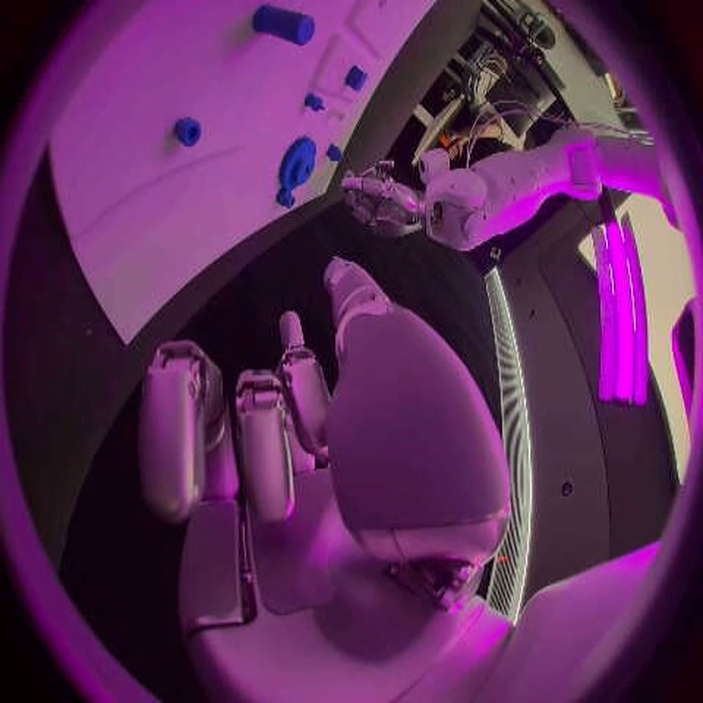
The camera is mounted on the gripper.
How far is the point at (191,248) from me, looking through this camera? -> 5.8in
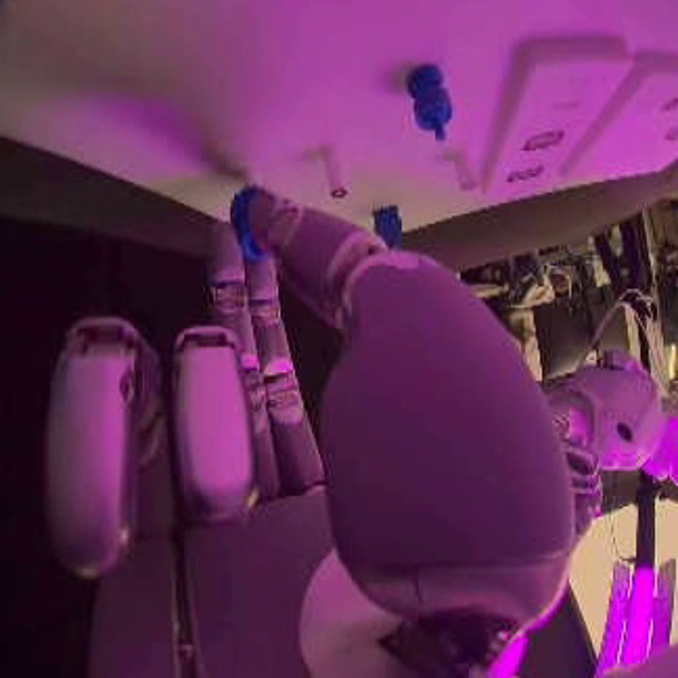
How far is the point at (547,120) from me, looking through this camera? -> 3.9in
